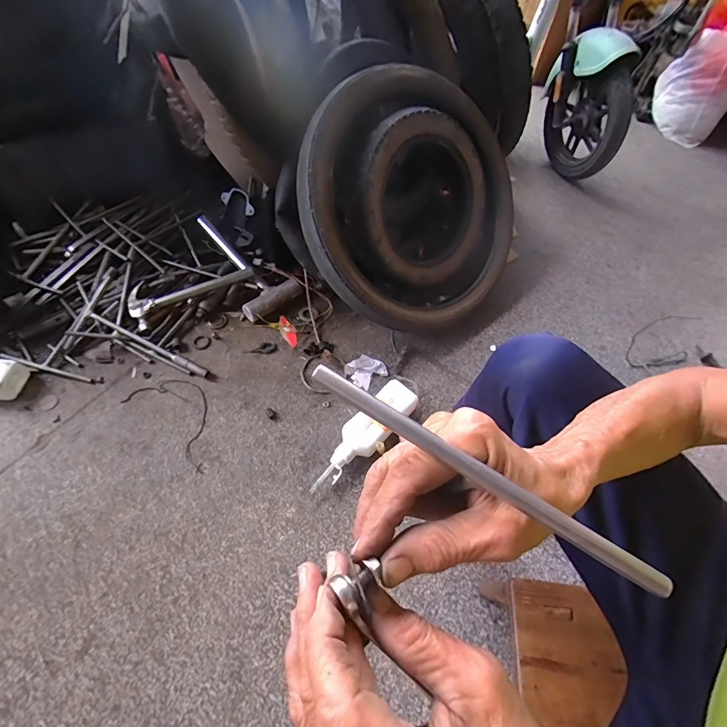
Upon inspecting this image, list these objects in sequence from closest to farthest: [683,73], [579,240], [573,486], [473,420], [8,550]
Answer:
1. [473,420]
2. [573,486]
3. [8,550]
4. [579,240]
5. [683,73]

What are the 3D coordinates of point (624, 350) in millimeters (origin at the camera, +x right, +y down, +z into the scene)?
(673, -33, 994)

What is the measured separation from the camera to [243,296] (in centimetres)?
96.1

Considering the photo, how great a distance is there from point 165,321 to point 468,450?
0.886m

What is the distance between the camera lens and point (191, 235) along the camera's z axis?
1065mm

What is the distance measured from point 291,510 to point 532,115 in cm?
181.2

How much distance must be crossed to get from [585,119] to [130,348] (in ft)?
5.309

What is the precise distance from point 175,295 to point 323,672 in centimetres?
92.8

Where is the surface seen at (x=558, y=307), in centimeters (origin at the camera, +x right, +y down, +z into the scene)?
(53.9, -15.5, 106.7)

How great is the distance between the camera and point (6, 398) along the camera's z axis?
0.772 metres

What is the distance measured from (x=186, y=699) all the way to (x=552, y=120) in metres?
1.918

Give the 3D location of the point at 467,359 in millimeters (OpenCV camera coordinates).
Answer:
(249, -9, 927)

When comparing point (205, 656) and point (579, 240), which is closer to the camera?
point (205, 656)

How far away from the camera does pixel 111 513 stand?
687mm

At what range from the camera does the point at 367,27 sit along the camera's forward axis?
993 mm

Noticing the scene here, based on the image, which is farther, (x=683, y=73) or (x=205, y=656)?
(x=683, y=73)

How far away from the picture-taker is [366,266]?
91.0cm

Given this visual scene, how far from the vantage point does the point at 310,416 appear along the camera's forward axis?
0.815m

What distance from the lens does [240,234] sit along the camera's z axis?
3.473ft

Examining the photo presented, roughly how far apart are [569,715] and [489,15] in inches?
50.59

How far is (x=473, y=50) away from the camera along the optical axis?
3.067 ft

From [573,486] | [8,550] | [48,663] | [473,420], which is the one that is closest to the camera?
[473,420]

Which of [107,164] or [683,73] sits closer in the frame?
[107,164]
